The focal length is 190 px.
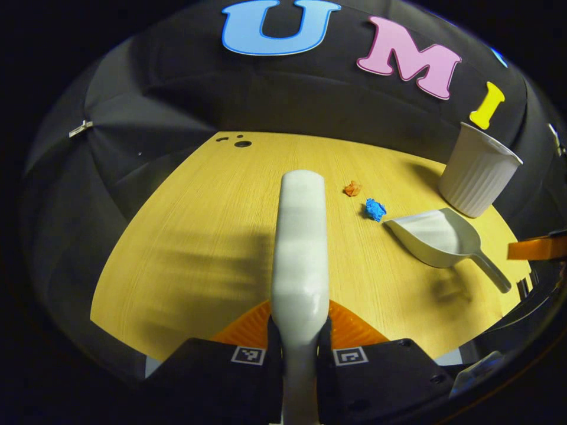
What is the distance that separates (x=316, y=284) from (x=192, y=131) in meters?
0.693

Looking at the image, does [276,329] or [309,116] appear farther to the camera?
[309,116]

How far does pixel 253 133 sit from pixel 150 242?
545mm

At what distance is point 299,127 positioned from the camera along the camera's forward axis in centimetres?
58.4

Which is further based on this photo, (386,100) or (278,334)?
(386,100)

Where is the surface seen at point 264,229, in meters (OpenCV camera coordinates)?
(-0.031, 0.031, 0.299)

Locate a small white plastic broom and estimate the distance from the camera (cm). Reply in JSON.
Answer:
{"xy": [299, 248], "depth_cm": 11.8}

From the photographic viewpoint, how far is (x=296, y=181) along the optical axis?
0.149 meters

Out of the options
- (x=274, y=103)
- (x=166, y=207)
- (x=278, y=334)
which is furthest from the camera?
(x=274, y=103)

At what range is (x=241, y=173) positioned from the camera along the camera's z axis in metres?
0.422

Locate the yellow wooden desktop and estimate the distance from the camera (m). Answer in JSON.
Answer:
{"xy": [197, 236], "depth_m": 0.279}

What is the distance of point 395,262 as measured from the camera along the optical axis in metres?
0.258

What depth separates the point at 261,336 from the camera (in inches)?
3.33

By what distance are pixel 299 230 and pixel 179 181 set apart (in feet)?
1.251

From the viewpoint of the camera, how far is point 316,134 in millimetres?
606

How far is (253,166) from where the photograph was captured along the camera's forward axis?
1.480 feet

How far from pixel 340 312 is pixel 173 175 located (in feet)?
1.559

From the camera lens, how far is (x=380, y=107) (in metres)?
0.459

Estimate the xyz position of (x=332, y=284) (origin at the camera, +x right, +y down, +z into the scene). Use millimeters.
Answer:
(65, 111, 233)
